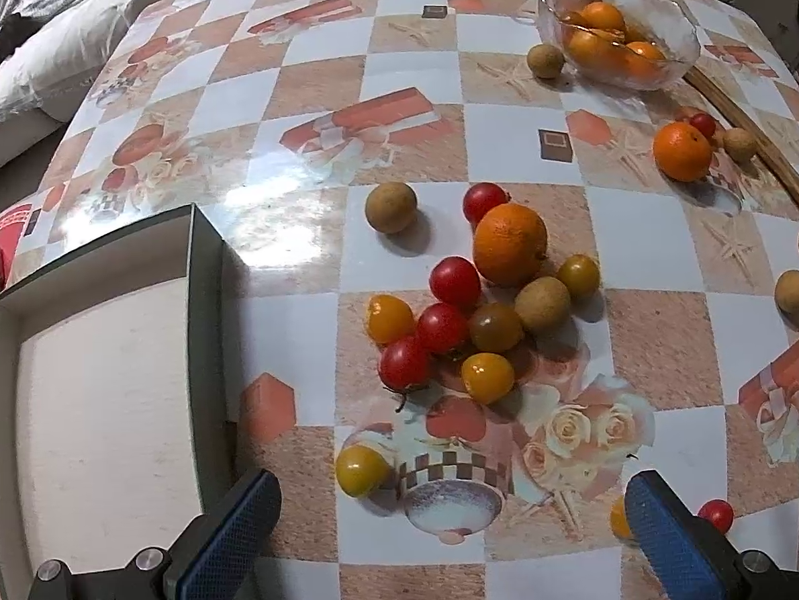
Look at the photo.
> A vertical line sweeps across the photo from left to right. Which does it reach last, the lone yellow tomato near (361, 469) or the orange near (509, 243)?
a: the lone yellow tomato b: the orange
b
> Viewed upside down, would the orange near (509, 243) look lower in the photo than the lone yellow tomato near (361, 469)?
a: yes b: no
a
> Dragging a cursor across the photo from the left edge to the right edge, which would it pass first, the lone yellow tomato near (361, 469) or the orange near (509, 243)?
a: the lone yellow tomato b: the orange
a
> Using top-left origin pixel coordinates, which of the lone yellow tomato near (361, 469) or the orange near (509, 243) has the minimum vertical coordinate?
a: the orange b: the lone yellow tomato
a
